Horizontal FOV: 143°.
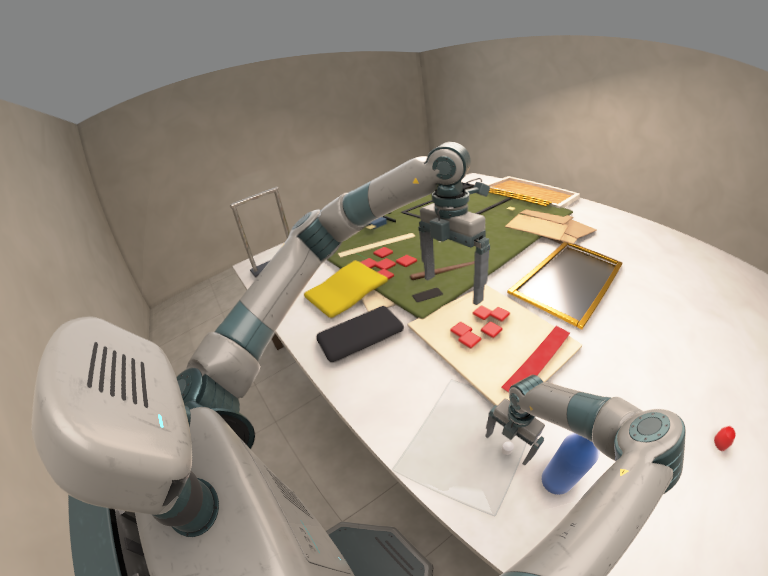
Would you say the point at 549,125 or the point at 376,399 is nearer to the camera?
the point at 376,399

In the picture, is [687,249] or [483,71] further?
[483,71]

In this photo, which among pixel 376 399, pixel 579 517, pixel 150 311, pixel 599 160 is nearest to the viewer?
pixel 579 517

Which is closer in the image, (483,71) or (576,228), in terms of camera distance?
(576,228)

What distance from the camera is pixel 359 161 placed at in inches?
170.86

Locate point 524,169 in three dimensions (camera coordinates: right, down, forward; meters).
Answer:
(1.988, -1.677, 3.821)

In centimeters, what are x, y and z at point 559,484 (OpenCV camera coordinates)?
(44.1, 49.4, 57.4)

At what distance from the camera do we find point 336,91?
3636 mm

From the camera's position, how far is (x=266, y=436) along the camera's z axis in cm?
166.9

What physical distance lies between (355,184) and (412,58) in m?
2.419

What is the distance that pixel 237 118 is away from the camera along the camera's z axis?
302.8 cm

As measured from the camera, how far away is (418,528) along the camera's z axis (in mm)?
1142

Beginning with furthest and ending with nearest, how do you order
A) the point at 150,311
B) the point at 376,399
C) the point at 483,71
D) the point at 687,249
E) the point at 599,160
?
the point at 483,71, the point at 150,311, the point at 599,160, the point at 687,249, the point at 376,399

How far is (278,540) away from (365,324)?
105.7 centimetres

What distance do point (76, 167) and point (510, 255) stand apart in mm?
3803

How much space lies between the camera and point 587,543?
0.565 feet

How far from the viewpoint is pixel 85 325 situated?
5.86 inches

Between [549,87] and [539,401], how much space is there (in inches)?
158.92

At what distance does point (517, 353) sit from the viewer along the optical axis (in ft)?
3.386

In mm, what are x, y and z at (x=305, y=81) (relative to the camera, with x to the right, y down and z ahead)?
(-1031, -2711, 3318)

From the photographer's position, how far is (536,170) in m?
3.675

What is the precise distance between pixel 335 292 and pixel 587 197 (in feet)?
11.630

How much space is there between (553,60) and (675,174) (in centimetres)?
197.4
